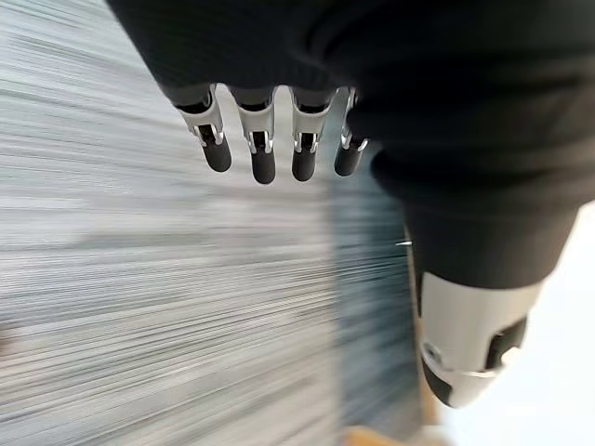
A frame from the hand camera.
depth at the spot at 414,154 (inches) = 2.5
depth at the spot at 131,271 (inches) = 20.3
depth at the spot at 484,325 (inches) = 3.1
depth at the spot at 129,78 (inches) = 21.4
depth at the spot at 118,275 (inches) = 19.8
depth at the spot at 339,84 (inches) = 2.8
